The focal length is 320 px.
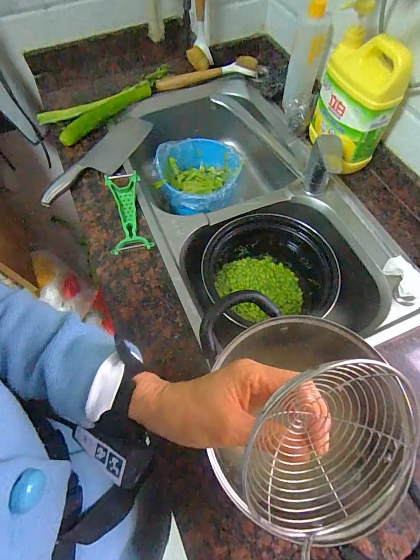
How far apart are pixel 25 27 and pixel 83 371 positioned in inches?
36.92

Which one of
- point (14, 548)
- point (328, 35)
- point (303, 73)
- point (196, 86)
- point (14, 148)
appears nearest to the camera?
point (14, 548)

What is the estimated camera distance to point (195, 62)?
795 mm

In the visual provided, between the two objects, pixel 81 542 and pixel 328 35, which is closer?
pixel 81 542

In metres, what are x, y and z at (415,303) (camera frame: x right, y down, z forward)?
(0.336, 0.039, 0.515)

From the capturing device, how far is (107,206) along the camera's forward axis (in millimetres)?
614

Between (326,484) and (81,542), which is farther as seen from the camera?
(81,542)

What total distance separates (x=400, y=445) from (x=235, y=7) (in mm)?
963

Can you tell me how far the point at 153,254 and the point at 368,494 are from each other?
1.539ft

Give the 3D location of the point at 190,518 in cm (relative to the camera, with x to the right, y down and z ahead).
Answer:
(-2.4, 29.9, 39.4)

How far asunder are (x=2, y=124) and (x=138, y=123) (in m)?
0.46

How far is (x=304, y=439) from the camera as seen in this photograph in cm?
20.3

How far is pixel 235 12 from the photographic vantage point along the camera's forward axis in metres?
0.78

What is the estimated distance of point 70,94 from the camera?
89.2 centimetres

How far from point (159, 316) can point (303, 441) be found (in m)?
0.35

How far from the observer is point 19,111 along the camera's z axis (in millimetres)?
868

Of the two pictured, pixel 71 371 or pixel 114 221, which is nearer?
pixel 71 371

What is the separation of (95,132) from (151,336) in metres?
0.52

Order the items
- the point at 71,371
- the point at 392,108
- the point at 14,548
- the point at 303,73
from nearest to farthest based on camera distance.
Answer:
1. the point at 14,548
2. the point at 71,371
3. the point at 392,108
4. the point at 303,73

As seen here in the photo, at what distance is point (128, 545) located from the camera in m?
0.39

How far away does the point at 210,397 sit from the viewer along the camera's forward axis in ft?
0.73

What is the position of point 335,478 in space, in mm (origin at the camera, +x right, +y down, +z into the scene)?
(79, 125, 199)

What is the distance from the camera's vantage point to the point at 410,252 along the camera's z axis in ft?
1.90
